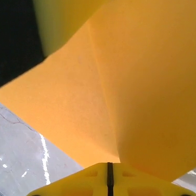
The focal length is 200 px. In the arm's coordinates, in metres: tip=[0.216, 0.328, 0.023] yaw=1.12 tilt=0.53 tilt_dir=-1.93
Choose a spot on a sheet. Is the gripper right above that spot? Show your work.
Sheet: pixel (177, 85)
Going straight down, the gripper lands at: (123, 155)
Gap right in the image ≈ 0.020 m
Gap up in the image ≈ 0.043 m
Image right, in the arm's axes = (cos(yaw), sin(yaw)) = (cos(1.12), sin(1.12)) = (0.436, 0.900)
Image up, in the arm's axes = (-sin(yaw), cos(yaw)) = (-0.900, 0.436)
Move = gap right × image right + gap up × image up = 0.020 × (0.436, 0.900) + 0.043 × (-0.900, 0.436) = (-0.030, 0.037) m
Goal = tip + move = (0.216, 0.328) + (-0.030, 0.037) = (0.186, 0.365) m
Distance to move = √((-0.030)² + 0.037²) = 0.048 m
Lined up (within 0.02 m)? 0.048 ≥ 0.02, so no
